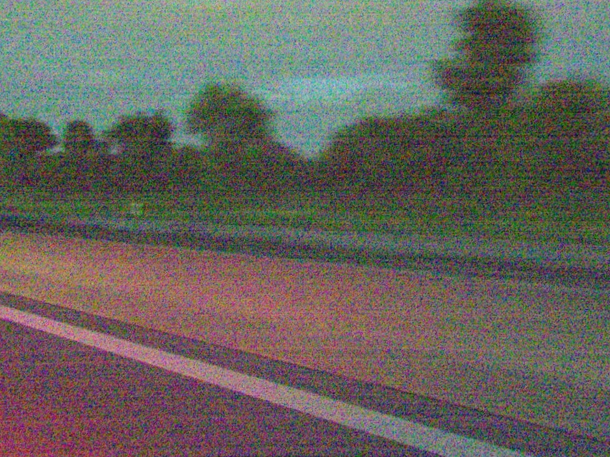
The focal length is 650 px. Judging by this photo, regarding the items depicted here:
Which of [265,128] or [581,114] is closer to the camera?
[581,114]

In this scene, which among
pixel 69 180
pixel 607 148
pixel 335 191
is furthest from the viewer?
pixel 69 180

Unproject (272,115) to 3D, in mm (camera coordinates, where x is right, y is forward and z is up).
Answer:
(-2126, 42186, 7277)

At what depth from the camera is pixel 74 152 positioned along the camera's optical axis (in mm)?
54869

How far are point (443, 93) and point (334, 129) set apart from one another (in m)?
6.69

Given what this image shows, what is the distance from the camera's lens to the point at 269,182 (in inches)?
1557

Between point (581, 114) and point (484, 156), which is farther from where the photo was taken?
point (484, 156)

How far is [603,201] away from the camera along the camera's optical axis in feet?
86.1

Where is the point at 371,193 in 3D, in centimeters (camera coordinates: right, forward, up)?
(354, 3465, 185)

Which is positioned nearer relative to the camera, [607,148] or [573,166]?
[607,148]

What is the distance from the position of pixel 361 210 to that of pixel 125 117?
24.0 meters

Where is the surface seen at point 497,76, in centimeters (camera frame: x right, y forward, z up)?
(862, 2861, 663)

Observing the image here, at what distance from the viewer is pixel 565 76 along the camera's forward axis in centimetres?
2839

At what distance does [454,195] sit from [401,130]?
4765 mm

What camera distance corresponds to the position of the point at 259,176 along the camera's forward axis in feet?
132

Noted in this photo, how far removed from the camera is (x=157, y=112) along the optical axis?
162 feet

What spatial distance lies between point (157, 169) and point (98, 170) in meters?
6.34

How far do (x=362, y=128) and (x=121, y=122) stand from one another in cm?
2311

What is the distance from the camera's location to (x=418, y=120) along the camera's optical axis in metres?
33.5

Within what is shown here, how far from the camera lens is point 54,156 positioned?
196 feet

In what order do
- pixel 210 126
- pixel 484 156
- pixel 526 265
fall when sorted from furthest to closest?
pixel 210 126 > pixel 484 156 > pixel 526 265

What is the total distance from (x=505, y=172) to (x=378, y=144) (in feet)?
23.7

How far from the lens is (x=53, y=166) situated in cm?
5717
